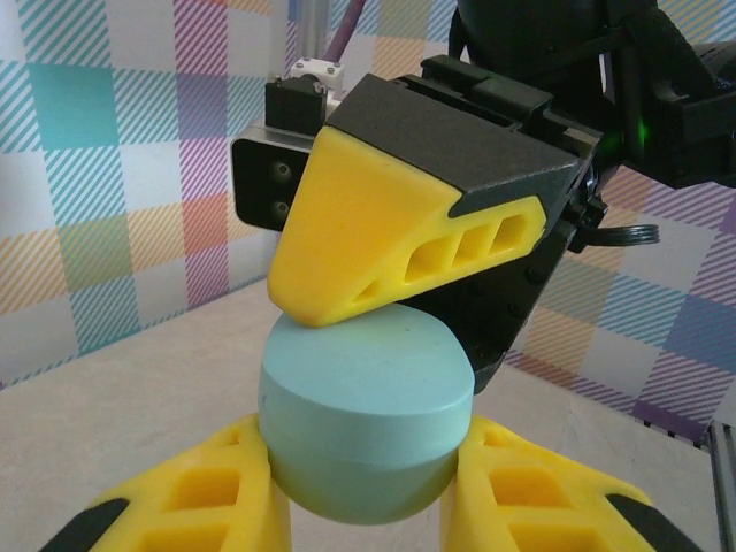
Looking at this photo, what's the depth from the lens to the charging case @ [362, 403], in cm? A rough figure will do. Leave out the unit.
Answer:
7
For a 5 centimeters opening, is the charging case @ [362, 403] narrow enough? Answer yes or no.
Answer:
yes
